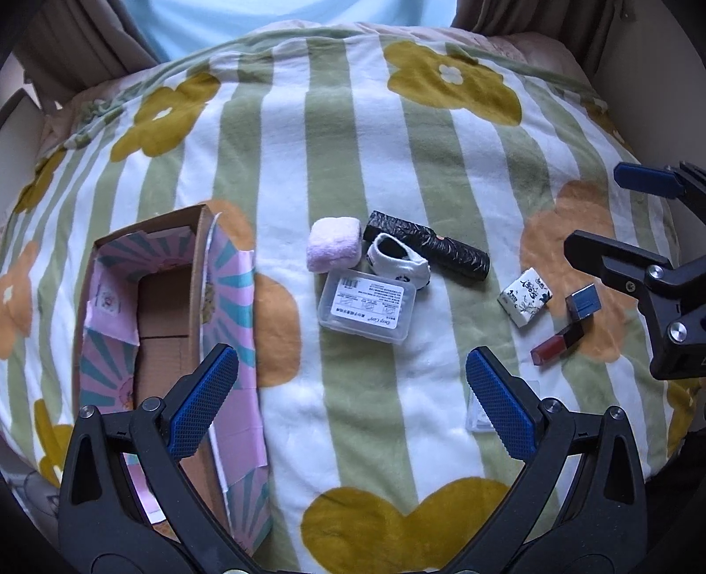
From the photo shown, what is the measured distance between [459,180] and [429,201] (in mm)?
56

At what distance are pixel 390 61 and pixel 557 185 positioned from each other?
1.175 feet

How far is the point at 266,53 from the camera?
15.64 inches

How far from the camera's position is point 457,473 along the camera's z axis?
19.4 cm

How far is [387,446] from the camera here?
8.68 inches

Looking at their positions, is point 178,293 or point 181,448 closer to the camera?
point 181,448

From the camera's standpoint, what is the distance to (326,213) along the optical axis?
0.32 m

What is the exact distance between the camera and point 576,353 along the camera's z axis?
0.25 metres

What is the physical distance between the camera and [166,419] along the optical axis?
0.06 metres

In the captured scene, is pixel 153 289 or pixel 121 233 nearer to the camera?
pixel 121 233

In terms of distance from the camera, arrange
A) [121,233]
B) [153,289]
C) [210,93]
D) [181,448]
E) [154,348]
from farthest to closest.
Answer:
[210,93] → [153,289] → [154,348] → [121,233] → [181,448]

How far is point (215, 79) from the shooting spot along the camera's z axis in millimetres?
396

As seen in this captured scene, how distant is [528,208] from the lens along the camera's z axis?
12.22 inches

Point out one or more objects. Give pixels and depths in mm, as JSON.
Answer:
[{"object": "open pink-and-teal cardboard box", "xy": [150, 318], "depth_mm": 258}, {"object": "blue cube", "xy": [583, 300], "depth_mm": 240}, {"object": "tissue pack", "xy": [525, 297], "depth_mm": 259}, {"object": "black bag roll", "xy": [428, 250], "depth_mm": 281}, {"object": "striped blanket", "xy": [375, 146], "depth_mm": 332}, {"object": "red lip gloss", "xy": [556, 345], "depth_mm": 241}]

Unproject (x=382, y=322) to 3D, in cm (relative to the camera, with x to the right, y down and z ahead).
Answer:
(2.6, 4.6, 24.1)

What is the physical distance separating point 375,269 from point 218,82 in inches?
19.38

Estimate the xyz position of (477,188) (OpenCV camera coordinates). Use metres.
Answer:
(0.162, -0.108, 0.318)

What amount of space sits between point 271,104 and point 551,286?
46.7 cm
